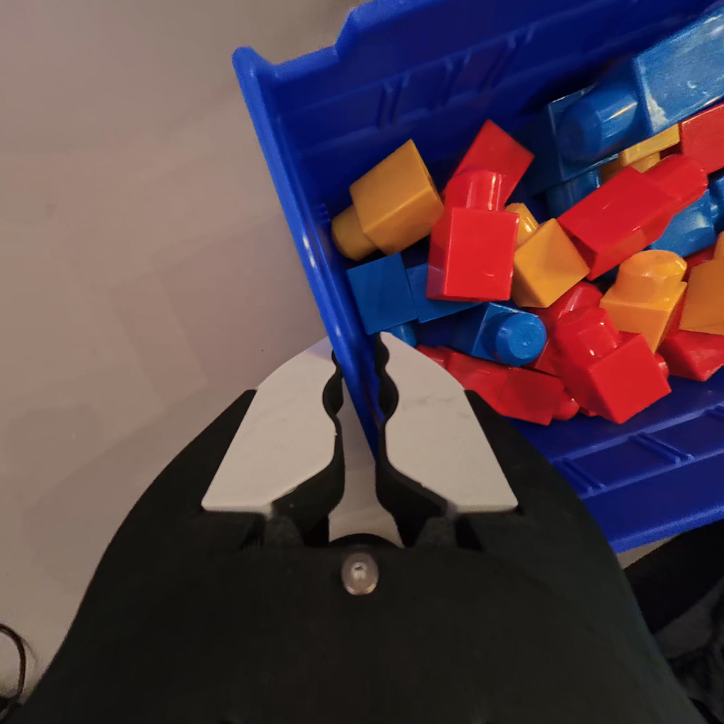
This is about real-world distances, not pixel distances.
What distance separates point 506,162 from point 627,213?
0.199 ft

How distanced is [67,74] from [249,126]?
3.75 inches

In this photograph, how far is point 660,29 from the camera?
0.123 meters

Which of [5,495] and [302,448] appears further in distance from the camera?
[5,495]

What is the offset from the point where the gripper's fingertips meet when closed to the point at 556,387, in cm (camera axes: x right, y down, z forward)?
(11.5, 2.5, 3.6)

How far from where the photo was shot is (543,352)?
0.572ft

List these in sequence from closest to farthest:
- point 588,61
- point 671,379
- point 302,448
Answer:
point 302,448
point 588,61
point 671,379

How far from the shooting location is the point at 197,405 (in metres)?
0.210

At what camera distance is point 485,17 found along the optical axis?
3.74 inches

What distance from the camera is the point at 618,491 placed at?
14.7 cm

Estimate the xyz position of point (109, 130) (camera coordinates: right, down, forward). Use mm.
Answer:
(-141, -129, 169)

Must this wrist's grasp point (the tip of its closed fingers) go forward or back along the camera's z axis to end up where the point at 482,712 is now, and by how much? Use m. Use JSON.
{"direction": "back", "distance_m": 0.106}

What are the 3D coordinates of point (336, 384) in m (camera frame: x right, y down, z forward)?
(-0.009, 0.008, 0.103)

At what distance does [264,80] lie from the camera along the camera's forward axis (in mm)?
91

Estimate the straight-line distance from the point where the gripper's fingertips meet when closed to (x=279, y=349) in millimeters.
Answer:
84

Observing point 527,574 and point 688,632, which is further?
point 688,632

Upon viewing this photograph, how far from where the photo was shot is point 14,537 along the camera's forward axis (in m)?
0.269

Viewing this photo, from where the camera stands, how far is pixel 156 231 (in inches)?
7.19

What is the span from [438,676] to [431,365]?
0.078 metres

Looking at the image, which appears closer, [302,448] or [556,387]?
[302,448]

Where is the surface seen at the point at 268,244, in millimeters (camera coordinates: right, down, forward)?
(-58, -73, 189)

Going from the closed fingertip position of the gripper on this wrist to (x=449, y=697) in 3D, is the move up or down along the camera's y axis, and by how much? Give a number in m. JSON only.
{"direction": "down", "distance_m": 0.052}

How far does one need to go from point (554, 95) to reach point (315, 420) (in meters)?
0.187

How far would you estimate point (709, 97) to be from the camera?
0.115 meters

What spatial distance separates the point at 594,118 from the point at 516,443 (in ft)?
0.464

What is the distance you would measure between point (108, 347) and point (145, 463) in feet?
0.279

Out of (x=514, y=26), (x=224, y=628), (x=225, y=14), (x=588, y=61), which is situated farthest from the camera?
(x=225, y=14)
